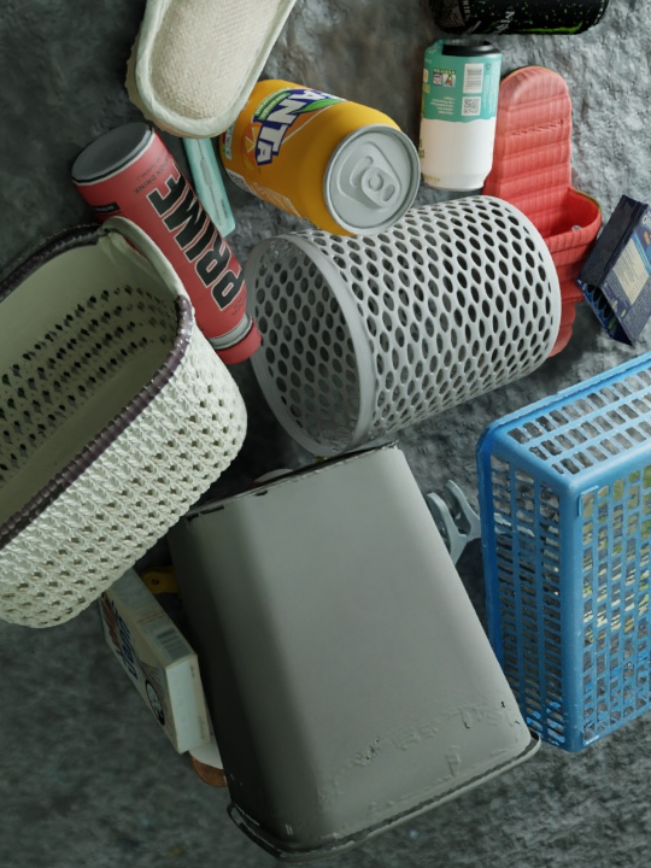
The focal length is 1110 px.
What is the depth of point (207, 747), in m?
0.860
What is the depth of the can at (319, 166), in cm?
71.7
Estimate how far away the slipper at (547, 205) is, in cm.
89.6
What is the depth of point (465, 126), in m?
0.785
